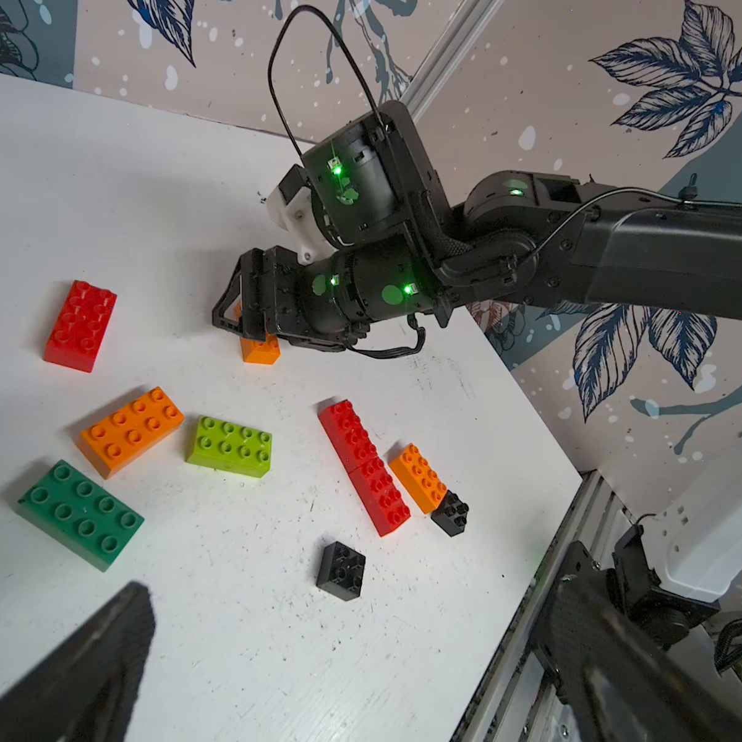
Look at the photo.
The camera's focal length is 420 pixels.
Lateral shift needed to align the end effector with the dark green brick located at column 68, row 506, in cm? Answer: 17.1 centimeters to the left
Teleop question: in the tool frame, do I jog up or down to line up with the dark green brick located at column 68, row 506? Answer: Down
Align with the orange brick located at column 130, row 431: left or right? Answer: Left
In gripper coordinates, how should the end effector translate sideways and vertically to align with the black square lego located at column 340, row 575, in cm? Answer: 0.9 centimeters to the left, 20.6 centimeters down
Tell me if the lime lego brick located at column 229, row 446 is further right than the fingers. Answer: No
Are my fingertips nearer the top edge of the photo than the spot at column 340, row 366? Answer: No
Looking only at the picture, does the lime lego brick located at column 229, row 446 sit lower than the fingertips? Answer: No
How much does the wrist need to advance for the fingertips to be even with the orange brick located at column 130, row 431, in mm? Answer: About 180 millimeters
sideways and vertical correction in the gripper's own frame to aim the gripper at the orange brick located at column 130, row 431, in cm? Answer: 15.7 centimeters to the left, 8.5 centimeters down
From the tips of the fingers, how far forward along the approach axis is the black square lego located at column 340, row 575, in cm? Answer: About 16.3 centimeters
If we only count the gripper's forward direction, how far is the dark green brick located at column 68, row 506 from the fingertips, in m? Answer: About 0.125 meters
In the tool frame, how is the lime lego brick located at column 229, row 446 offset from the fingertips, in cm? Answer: 9.8 centimeters to the left, 11.8 centimeters down, 20.7 centimeters forward
